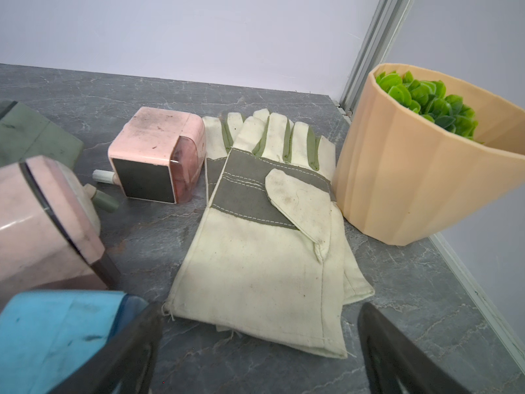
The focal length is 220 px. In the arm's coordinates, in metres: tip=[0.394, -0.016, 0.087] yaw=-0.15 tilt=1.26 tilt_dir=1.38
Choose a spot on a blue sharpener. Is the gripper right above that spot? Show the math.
Blue sharpener: at (43, 334)
Going straight down, the gripper lands at: (245, 357)
Gap right in the image: about -0.086 m
Gap up in the image: about -0.008 m (measured parallel to the ground, though from here the point appears above the landing spot)
Image right, in the arm's axes = (cos(yaw), sin(yaw)) = (cos(-0.15), sin(-0.15)) = (0.989, -0.149)
Image up, in the arm's axes = (-sin(yaw), cos(yaw)) = (0.149, 0.989)
Move = gap right * image right + gap up * image up = -0.086 * (0.989, -0.149) + (-0.008) * (0.149, 0.989) = (-0.086, 0.005) m
Goal = tip + move = (0.394, -0.016) + (-0.086, 0.005) = (0.308, -0.011) m
Length of the move = sqrt((-0.086)^2 + 0.005^2) = 0.086 m
Lined up (within 0.02 m)? 0.086 >= 0.02, so no
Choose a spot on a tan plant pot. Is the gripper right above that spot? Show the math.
Tan plant pot: at (435, 164)
Going straight down, the gripper lands at: (245, 357)
Gap right in the image: about 0.117 m
Gap up in the image: about 0.088 m
Image right, in the arm's axes = (cos(yaw), sin(yaw)) = (cos(-0.15), sin(-0.15)) = (0.989, -0.149)
Image up, in the arm's axes = (-sin(yaw), cos(yaw)) = (0.149, 0.989)
Move = gap right * image right + gap up * image up = 0.117 * (0.989, -0.149) + 0.088 * (0.149, 0.989) = (0.129, 0.070) m
Goal = tip + move = (0.394, -0.016) + (0.129, 0.070) = (0.523, 0.054) m
Length of the move = sqrt(0.129^2 + 0.070^2) = 0.147 m
Lined up (within 0.02 m)? 0.147 >= 0.02, so no
